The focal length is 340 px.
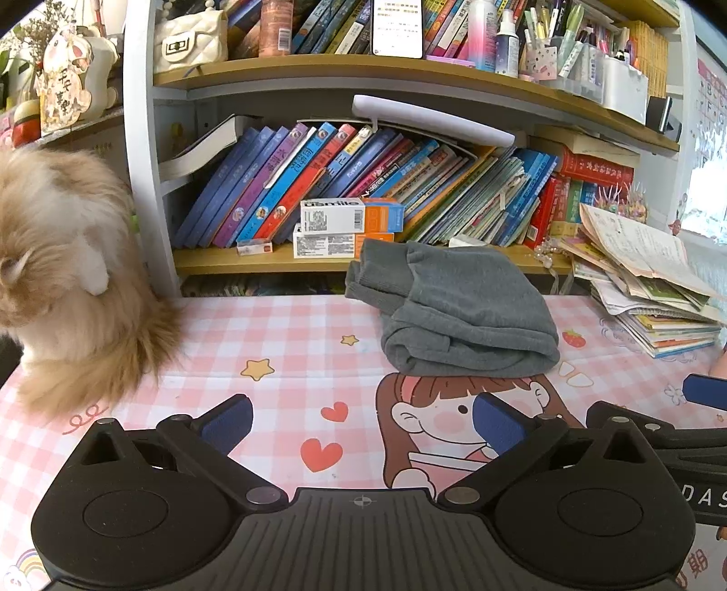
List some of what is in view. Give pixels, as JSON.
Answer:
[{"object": "furry animal", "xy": [59, 272]}]

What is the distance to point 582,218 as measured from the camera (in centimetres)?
47.2

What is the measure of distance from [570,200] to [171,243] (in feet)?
2.371

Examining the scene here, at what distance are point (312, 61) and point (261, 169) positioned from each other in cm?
18.8

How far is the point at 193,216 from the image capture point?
48.4 cm

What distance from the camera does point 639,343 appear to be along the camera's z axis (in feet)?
1.273

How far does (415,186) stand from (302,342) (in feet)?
0.969

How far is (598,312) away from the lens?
0.464 meters

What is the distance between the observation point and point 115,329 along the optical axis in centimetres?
30.8

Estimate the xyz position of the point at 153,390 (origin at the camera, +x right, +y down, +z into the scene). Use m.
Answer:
(-0.219, 0.079, 0.300)

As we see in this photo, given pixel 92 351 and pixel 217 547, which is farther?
pixel 92 351

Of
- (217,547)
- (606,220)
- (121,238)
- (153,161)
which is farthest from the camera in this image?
(606,220)

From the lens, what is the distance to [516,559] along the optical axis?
40 millimetres

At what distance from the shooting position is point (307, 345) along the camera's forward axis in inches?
14.94

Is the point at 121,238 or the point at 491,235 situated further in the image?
the point at 491,235

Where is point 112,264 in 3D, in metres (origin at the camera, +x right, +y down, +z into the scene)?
(-0.285, -0.057, 0.307)

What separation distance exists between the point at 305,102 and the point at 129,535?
588 mm

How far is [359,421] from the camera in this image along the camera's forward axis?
0.953 feet
